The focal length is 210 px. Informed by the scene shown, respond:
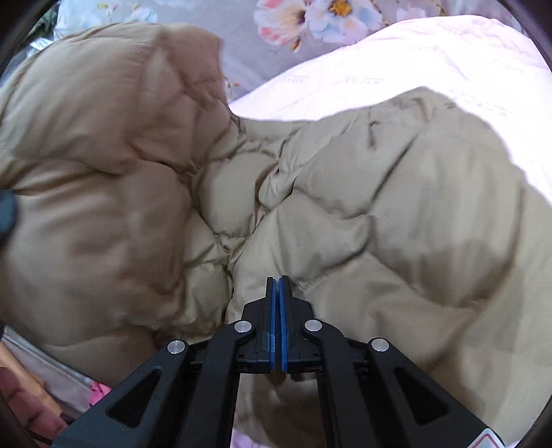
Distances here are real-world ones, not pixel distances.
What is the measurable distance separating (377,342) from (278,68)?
2.495 feet

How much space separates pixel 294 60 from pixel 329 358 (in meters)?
0.75

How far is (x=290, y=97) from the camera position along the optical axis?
44.5cm

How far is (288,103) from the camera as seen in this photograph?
0.44 metres

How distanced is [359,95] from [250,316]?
38.0 centimetres

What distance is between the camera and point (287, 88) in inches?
18.53

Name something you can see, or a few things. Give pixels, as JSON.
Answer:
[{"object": "jacket", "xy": [345, 214]}]

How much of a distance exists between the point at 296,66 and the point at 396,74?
362 mm

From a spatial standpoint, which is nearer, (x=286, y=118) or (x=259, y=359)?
(x=259, y=359)

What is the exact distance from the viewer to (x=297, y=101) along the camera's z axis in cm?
41.1

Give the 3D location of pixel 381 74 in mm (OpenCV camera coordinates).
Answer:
(201, -307, 294)

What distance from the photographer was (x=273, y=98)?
19.42 inches

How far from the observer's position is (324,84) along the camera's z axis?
38.3 centimetres

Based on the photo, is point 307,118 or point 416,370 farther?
point 307,118

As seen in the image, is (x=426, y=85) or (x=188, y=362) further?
(x=426, y=85)

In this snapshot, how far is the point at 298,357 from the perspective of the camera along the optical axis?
0.06 metres

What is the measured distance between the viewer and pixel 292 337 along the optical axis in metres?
0.07

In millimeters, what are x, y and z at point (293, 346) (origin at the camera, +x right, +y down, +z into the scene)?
(6, 41, 69)
